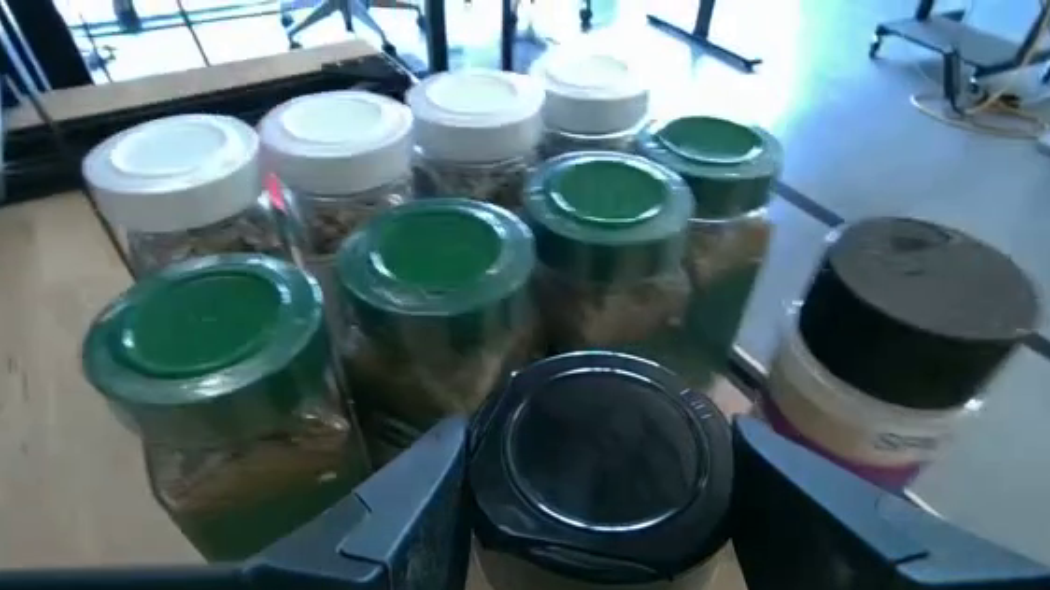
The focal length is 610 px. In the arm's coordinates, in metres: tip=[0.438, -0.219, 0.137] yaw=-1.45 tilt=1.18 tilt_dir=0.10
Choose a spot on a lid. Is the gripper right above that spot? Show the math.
Lid: at (600, 374)
Spot straight below the gripper: (600, 443)
Gap right in the picture ≈ -0.002 m
Gap up in the picture ≈ 0.004 m
Picture right, in the arm's axes = (cos(yaw), sin(yaw)) = (cos(-1.45), sin(-1.45)) = (0.121, -0.993)
Picture up, in the arm's axes = (-sin(yaw), cos(yaw)) = (0.993, 0.121)
Move = gap right × picture right + gap up × picture up = -0.002 × (0.121, -0.993) + 0.004 × (0.993, 0.121) = (0.004, 0.002) m
Goal = tip + move = (0.438, -0.219) + (0.004, 0.002) = (0.442, -0.217) m
Distance to move = √(0.004² + 0.002²) = 0.004 m
Lined up (within 0.02 m)? 0.004 < 0.02, so yes
